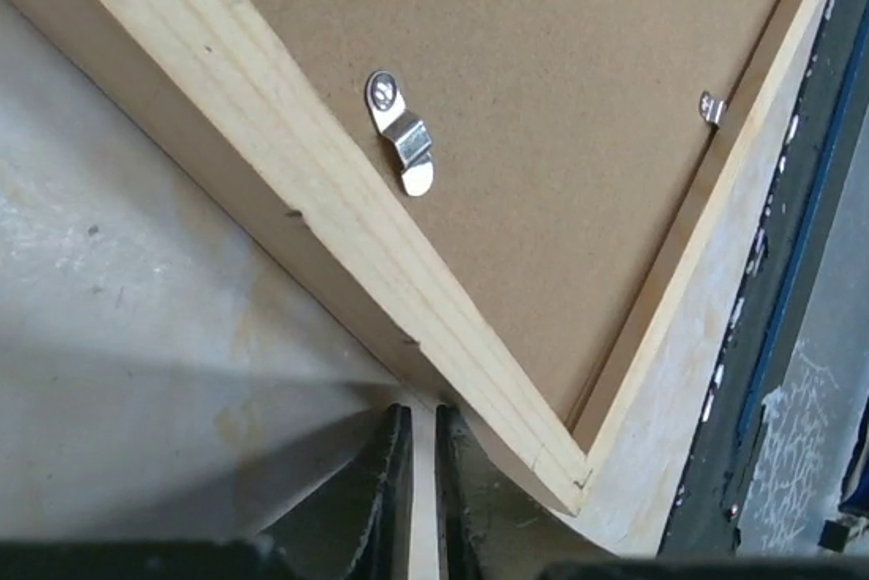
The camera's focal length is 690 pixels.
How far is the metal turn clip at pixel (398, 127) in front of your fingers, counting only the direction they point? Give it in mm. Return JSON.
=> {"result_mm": 27}
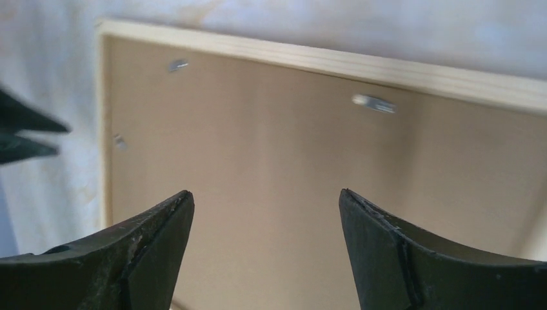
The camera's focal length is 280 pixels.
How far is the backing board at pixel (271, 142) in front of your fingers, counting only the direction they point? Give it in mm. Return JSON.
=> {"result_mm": 90}
